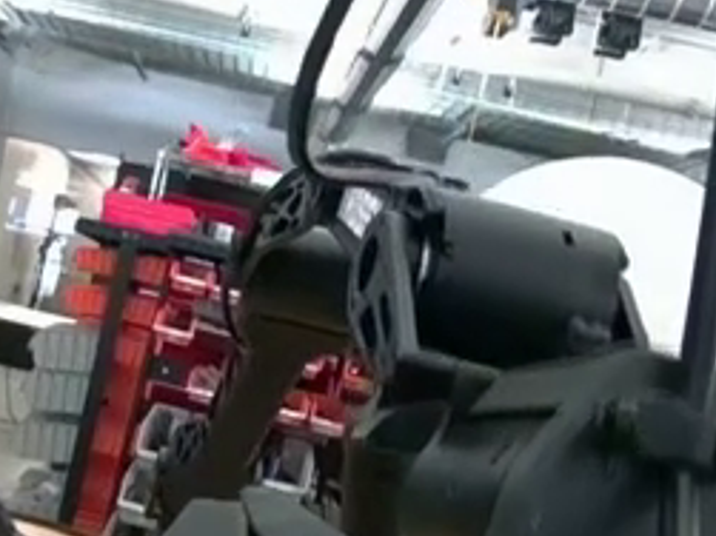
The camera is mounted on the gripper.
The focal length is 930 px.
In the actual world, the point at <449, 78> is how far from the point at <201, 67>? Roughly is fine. About 1204 mm
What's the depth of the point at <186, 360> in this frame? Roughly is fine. About 2490 mm
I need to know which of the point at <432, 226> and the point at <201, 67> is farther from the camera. The point at <201, 67>
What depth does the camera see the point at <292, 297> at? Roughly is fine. About 523 mm
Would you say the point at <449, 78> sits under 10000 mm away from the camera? Yes
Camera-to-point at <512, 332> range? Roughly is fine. About 276 mm
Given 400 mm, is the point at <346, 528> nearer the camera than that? Yes
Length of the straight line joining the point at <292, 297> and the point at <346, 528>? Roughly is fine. About 255 mm
